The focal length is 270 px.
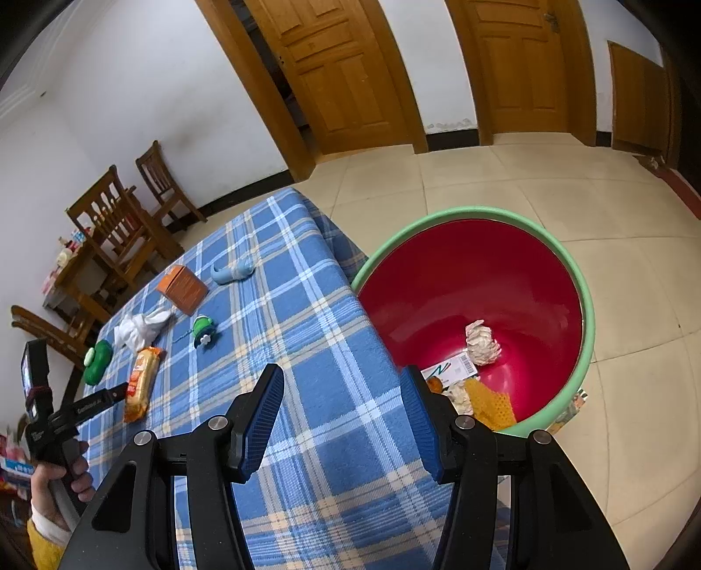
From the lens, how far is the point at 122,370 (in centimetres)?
30.7

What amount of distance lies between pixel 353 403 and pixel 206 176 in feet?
7.648

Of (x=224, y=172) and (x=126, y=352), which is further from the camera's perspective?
(x=224, y=172)

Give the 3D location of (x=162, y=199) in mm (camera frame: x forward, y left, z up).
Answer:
(2015, 1722, 945)

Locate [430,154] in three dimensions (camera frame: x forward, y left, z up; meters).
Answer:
(1.489, -0.550, 0.921)

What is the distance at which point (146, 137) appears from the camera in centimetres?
151.5

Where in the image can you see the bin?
(587, 307)

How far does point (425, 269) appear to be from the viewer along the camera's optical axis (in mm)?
322

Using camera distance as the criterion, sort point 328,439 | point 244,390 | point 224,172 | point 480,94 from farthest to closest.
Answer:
point 224,172
point 480,94
point 244,390
point 328,439

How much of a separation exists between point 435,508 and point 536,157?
1799 mm

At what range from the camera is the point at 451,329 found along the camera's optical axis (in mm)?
411

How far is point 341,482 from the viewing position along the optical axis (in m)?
0.135

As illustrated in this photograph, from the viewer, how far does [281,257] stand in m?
0.303

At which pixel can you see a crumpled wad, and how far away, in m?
[482, 344], 0.375 m

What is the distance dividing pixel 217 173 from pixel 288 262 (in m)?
2.083

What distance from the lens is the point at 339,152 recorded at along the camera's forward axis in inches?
77.97

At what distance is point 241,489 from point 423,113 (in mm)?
1822

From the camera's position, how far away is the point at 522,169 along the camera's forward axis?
1.117 meters

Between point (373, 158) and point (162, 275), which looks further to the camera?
point (373, 158)
